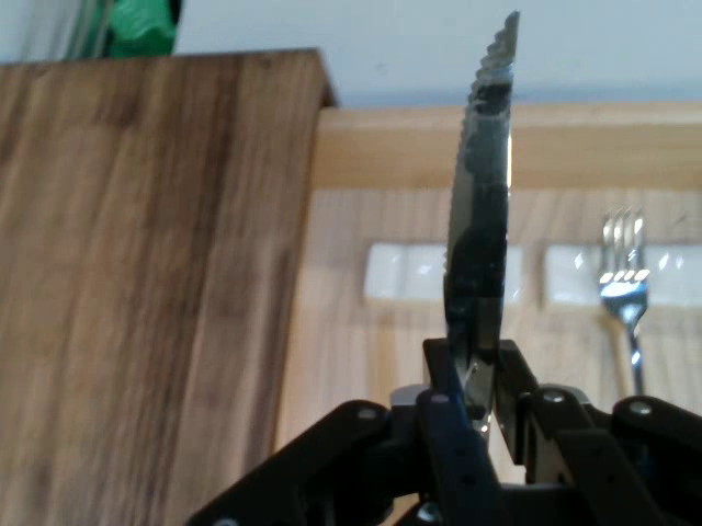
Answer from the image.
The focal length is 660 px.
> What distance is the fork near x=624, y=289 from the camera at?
Around 16.4 inches.
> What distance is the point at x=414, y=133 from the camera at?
Around 16.5 inches.
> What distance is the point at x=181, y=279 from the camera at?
Around 15.3 inches.
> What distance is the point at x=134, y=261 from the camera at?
Around 15.7 inches.
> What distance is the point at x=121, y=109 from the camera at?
Around 17.1 inches.
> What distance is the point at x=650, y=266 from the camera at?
Around 16.6 inches.
